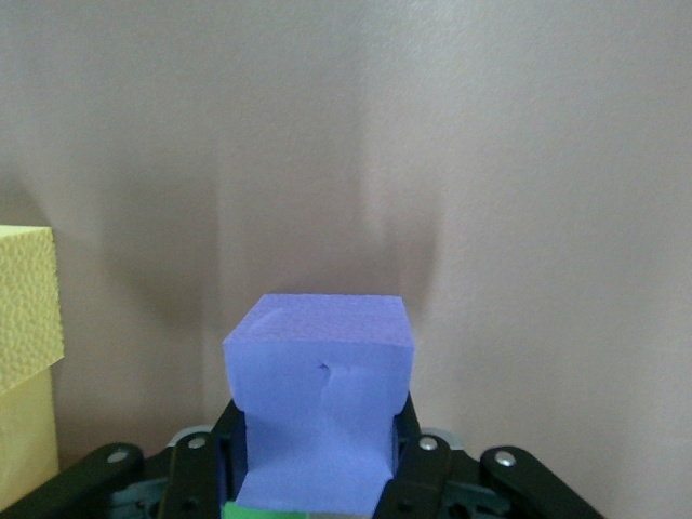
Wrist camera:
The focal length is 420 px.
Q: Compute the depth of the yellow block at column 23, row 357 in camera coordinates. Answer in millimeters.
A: 168 millimeters
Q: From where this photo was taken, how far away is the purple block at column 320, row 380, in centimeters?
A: 12.8 centimeters
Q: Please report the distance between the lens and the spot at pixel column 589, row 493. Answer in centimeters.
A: 20.7 centimeters
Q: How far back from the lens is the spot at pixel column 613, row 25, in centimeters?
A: 16.5 centimeters
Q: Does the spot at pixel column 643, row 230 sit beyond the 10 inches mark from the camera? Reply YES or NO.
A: NO
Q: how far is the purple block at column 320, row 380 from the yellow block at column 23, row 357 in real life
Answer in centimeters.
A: 12.9 centimeters
